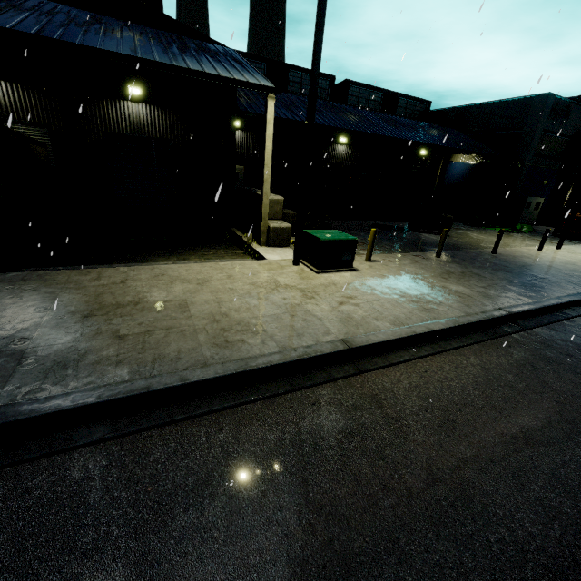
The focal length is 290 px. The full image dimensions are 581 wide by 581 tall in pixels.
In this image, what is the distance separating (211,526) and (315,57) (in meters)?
9.42

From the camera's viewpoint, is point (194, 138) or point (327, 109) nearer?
point (194, 138)

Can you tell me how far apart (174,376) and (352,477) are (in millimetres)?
2693

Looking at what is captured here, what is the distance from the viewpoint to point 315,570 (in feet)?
8.31

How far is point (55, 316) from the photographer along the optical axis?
5.43m

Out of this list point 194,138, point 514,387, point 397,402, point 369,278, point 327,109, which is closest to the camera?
point 397,402

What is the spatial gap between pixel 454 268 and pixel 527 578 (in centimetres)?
991

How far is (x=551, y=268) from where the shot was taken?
12.3 metres

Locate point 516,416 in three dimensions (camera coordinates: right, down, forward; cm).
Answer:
(347, 194, 447)

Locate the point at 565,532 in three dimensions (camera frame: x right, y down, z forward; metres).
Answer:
(2.83, 2.50, 3.00)

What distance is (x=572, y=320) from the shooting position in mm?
8047

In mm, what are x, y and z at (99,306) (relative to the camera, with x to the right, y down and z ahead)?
(-3895, 324, 5922)

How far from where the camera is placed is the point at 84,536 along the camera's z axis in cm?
261

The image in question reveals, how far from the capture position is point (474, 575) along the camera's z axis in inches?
103

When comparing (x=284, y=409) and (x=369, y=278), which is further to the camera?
(x=369, y=278)

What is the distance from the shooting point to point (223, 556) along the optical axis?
2.57m

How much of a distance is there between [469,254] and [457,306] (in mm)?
7243

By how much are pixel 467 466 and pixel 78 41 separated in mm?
12811

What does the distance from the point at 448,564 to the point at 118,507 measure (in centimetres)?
316

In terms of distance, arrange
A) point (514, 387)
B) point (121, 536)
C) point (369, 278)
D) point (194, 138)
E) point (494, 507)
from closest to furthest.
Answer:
1. point (121, 536)
2. point (494, 507)
3. point (514, 387)
4. point (369, 278)
5. point (194, 138)

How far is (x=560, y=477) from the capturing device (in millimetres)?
3568

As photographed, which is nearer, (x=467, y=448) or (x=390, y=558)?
(x=390, y=558)

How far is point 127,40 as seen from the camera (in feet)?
31.5
